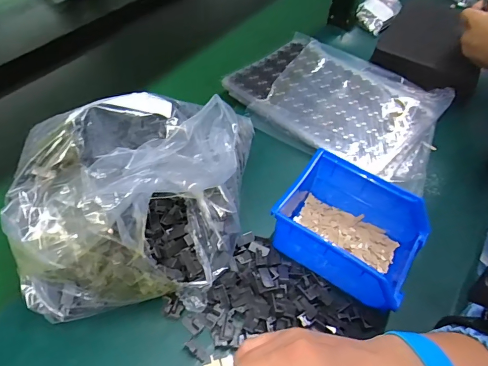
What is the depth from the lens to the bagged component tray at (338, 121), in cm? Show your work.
Opposite edges: (225, 76), (430, 153)
Actual size across the line of sight ≈ 31.9 cm
Size in pixels = sqrt((430 - 225)^2 + (153 - 76)^2) = 219 px
Focal length ≈ 380 px
Depth = focal length * actual size / size in pixels = 380 * 31.9 / 219 = 55.4 cm
